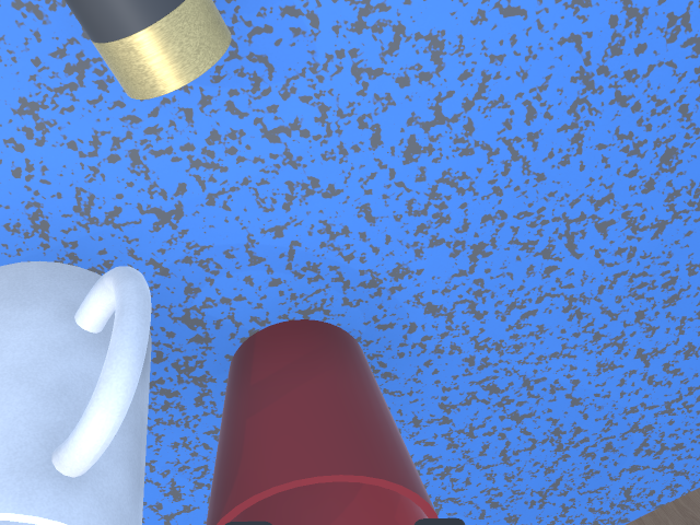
Determine whether the surface at (x=422, y=421) is positioned farther from the camera than the mug at (x=27, y=403). Write 1 for yes and 0 for no. 1
Distance of the surface at (x=331, y=62) from the lens? (in centimetres) Just the number. 26.0
How far apart are the surface at (x=106, y=405) and the cup at (x=311, y=435) in real space, point to point? (in centimetres) Just the number. 7.0
What's the distance from my viewpoint to the cup at (x=311, y=435)? (in centimetres) Just the number. 26.3
Length of the straight line joining the surface at (x=84, y=67) and the mug at (x=27, y=403)? (in centimetres) Just the number. 9.7
What is the true 3D distance from the surface at (x=108, y=372) to the surface at (x=182, y=468)? (in centimetres) Just the number. 15.2
